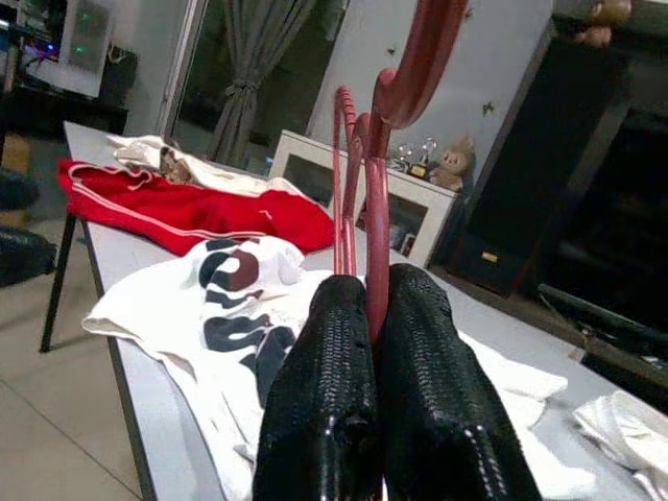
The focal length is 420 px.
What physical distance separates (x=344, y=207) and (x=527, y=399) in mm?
432

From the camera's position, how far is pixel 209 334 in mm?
368

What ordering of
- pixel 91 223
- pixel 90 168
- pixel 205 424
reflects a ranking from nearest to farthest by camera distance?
pixel 205 424 < pixel 91 223 < pixel 90 168

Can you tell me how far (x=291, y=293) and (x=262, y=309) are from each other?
0.076 m

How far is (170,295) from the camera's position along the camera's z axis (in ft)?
1.365

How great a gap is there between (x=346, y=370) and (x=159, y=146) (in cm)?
120.1

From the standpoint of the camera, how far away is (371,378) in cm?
6.3

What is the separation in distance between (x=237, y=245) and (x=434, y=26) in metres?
0.497

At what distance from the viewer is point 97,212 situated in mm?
556

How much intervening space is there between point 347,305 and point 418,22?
47 millimetres

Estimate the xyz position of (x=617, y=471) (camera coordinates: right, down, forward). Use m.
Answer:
(0.282, 0.224, 0.425)

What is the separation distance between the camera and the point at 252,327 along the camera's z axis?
405mm

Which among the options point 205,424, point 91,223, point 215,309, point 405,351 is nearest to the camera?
point 405,351

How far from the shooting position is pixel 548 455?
0.376m

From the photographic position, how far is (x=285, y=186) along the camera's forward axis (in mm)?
1176

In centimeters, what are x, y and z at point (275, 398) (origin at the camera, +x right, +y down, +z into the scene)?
(-0.9, 2.2, 6.2)

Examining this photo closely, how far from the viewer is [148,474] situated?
0.224 metres

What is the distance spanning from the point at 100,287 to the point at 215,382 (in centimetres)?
17.5

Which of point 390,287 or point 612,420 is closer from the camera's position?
point 390,287

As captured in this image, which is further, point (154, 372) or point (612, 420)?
point (612, 420)

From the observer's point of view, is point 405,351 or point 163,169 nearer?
point 405,351

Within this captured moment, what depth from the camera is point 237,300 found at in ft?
1.484

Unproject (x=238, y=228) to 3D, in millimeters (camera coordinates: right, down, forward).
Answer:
(-128, -24, 570)
